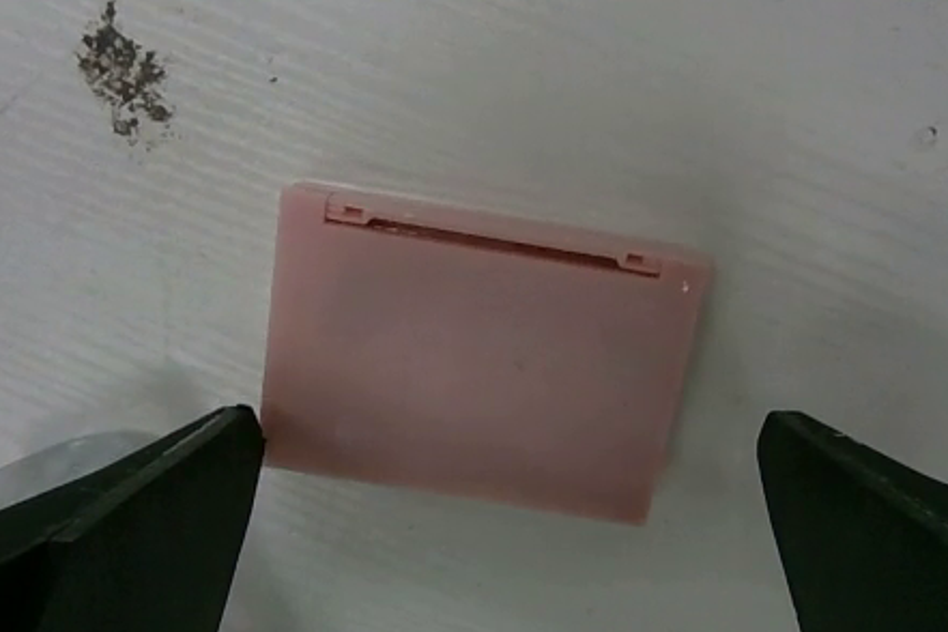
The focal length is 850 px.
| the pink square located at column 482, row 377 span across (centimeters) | 5.4 |
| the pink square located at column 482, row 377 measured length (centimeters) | 7.7 |
